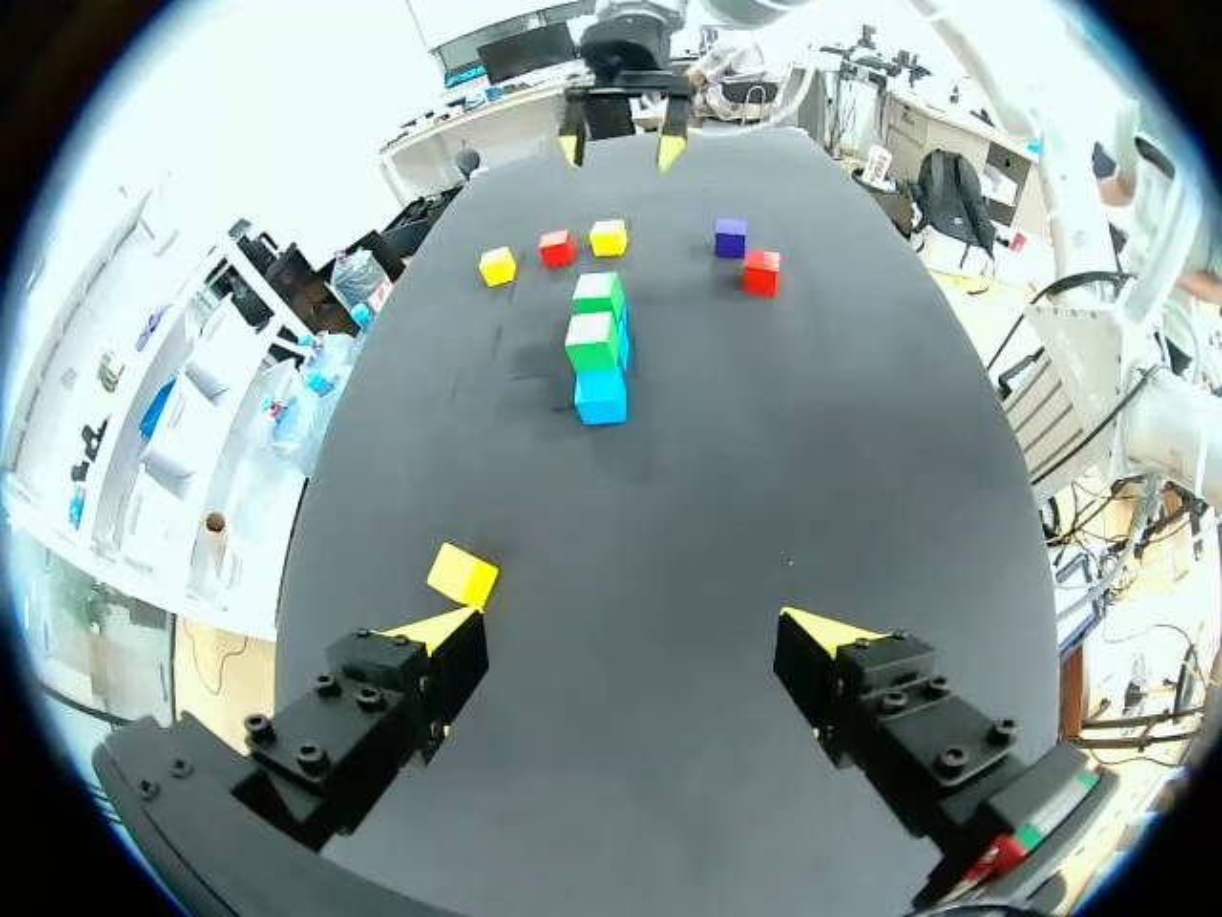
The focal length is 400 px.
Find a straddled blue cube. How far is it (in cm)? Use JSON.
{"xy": [600, 392], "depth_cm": 26.8}
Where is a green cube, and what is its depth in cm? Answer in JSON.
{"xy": [592, 342], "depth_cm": 25.0}
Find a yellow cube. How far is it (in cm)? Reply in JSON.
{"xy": [464, 577], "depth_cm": 22.4}
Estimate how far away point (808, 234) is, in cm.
36.5
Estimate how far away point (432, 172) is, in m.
2.296
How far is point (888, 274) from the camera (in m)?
0.321
